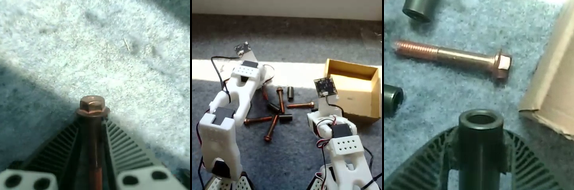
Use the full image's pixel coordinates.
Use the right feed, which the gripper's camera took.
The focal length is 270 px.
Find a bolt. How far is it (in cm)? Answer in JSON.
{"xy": [452, 55], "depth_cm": 16.7}
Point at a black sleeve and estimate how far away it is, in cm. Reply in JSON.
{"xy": [479, 161], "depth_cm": 10.6}
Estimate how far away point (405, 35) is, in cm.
17.6
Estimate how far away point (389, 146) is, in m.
0.167
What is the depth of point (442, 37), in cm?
17.6
